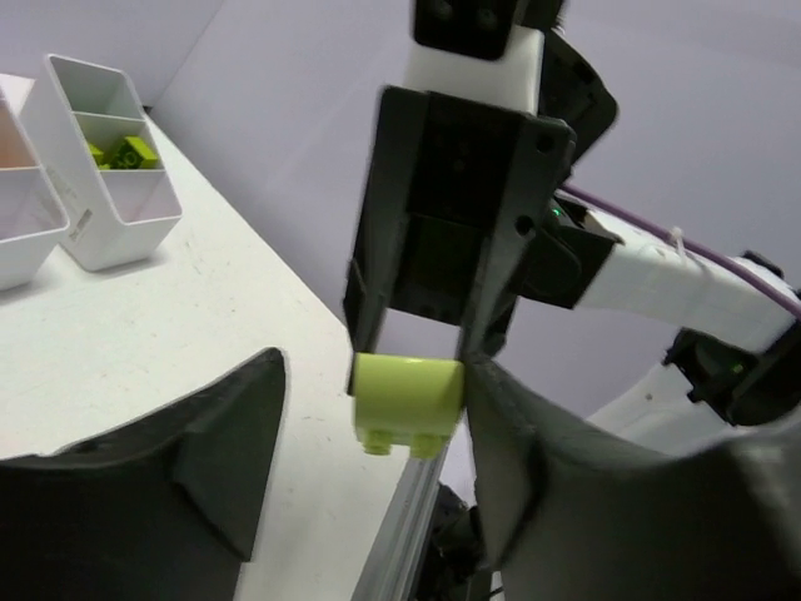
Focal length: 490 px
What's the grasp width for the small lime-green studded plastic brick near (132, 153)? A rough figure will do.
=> approximately 3 cm
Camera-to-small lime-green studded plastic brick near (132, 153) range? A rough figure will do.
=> approximately 51 cm
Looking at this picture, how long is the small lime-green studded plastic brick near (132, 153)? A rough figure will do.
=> approximately 5 cm
